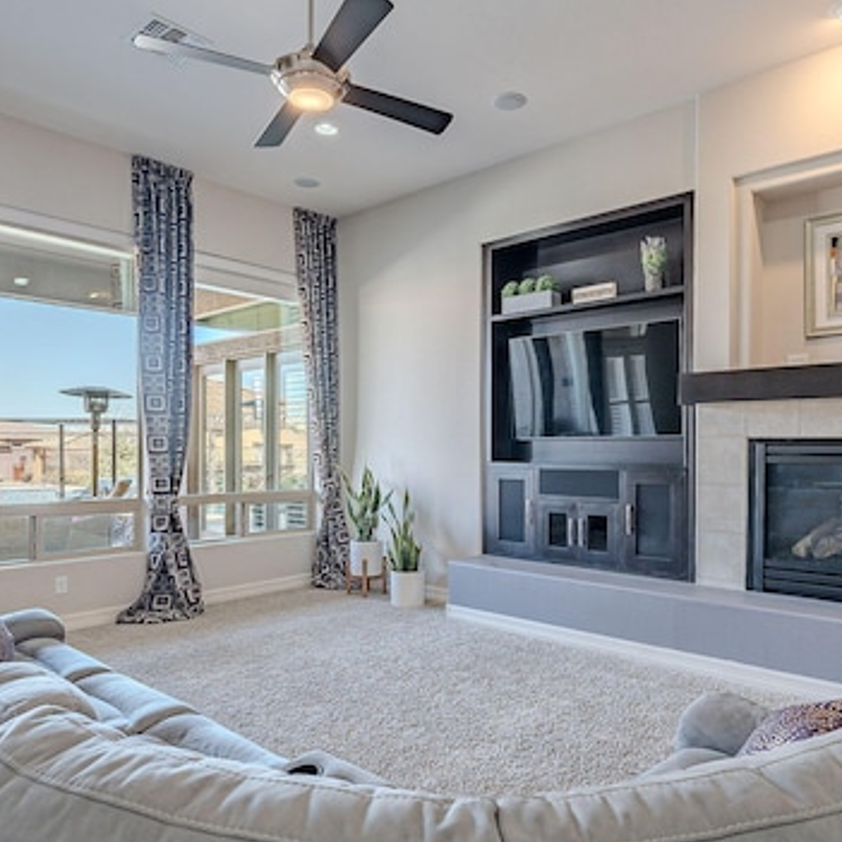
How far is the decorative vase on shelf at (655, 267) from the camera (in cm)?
448.8
